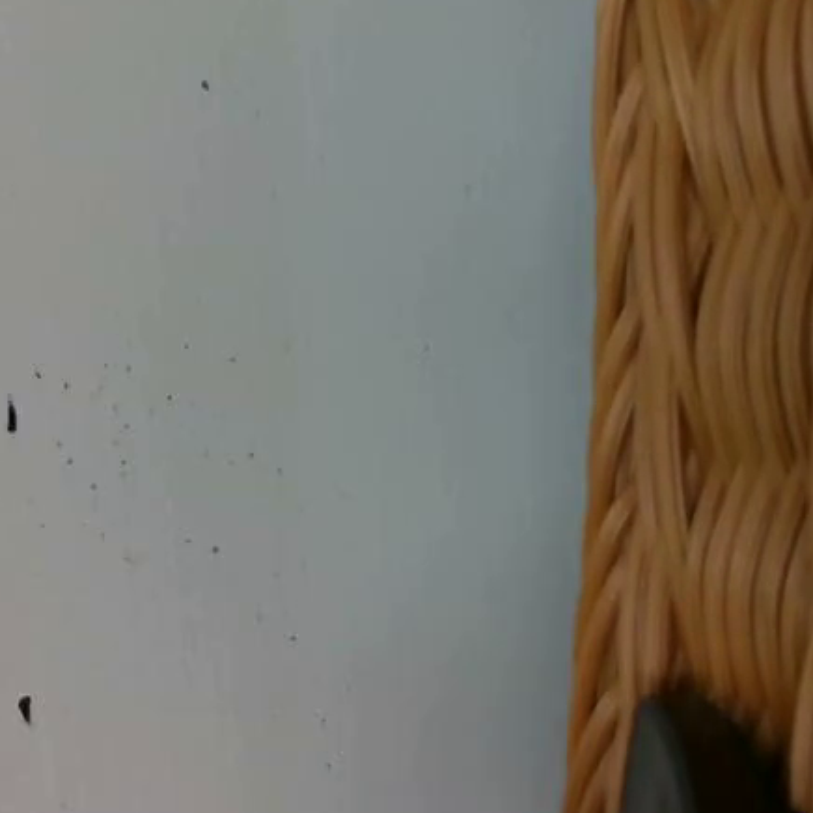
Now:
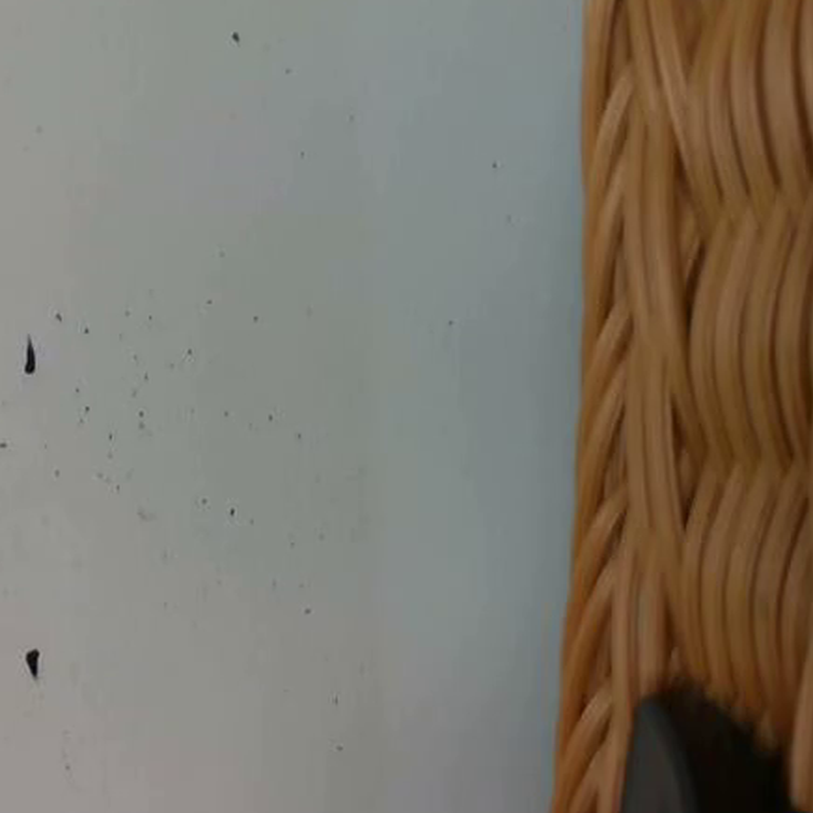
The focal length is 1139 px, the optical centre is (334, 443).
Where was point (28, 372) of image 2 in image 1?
[10, 430]
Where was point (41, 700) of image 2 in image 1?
[34, 743]
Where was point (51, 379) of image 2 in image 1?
[32, 435]
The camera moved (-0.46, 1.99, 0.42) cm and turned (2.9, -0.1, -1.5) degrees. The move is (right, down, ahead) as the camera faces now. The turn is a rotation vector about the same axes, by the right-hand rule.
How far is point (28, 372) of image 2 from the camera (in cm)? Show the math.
Same point in image 1: (10, 430)
Lens distortion: small
Corrected for the turn = (10, 430) rotated by (-2.9, 0.1, 1.5) degrees = (12, 479)
Parallax in y = 479 - 372 = 107 px
Pixels from centre = 479 - 443 = 36 px
Depth = (focal length * move down - pixels from centre * move ahead) / parallax = (1139 * 1.99 - 36 * 0.42) / 107 = (2266.61 - 15.12) / 107 = 2251.49 / 107 = 21.0 cm
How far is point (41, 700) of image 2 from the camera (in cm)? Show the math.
Same point in image 1: (34, 743)
Lens distortion: small
Corrected for the turn = (34, 743) rotated by (-2.9, 0.1, 1.5) degrees = (23, 797)
Parallax in y = 797 - 700 = 97 px
Pixels from centre = 797 - 443 = 354 px
Depth = (focal length * move down - pixels from centre * move ahead) / parallax = (1139 * 1.99 - 354 * 0.42) / 97 = (2266.61 - 148.68) / 97 = 2117.93 / 97 = 21.8 cm
